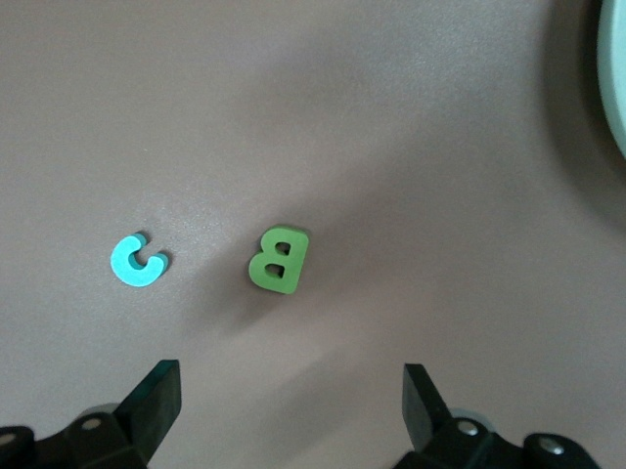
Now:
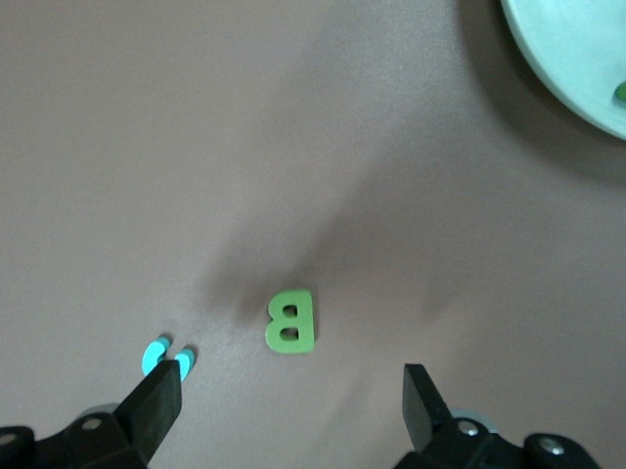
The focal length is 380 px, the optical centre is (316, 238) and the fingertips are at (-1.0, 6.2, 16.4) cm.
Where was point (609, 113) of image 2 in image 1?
out of view
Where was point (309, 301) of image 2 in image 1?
[305, 245]
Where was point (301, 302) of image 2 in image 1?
[297, 243]
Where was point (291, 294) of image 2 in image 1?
[289, 233]
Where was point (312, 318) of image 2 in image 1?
[302, 262]
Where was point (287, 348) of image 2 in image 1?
[267, 284]
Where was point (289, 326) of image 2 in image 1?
[276, 263]
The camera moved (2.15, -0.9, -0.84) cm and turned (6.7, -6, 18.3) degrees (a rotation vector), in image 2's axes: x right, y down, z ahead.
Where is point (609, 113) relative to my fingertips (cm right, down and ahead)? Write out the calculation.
Match in image 1: out of view, so can't triangulate
Estimated depth ≈ 17.7 cm
Right of the camera ≈ 13.8 cm
Down from the camera ≈ -5.9 cm
From the fingertips = (right, down, depth) − fingertips = (13.8, -5.9, 17.7) − (-1.0, 6.2, 16.4) = (14.8, -12.1, 1.3) cm
Between the fingers? no
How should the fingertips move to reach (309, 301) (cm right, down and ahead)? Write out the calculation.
Match in image 1: (305, 245)
Lens distortion: small
With the camera's turn undone = (305, 245) rotated by (-6.7, 6, -18.3) degrees = (354, 286)
Parallax in x = 354 − 309 = 45 px
Pixels from centre = 354 − 316 = 38 px
Depth = (focal length × move right − pixels from centre × move ahead) ÷ parallax = (380 × 2.15 − 38 × (-0.84)) ÷ 45 = (817 − (-31.92)) ÷ 45 = 848.92 ÷ 45 = 18.9 cm
Right of the camera = (x − centre x) × depth ÷ focal length = (309 − 316) × 18.9 ÷ 380 = -0.3 cm
Down from the camera = (y − centre y) × depth ÷ focal length = (301 − 238) × 18.9 ÷ 380 = 3.1 cm
From the fingertips = (right, down, depth) − fingertips = (-0.3, 3.1, 18.9) − (-1.0, 6.2, 16.4) = (0.7, -3.1, 2.5) cm
Between the fingers? no
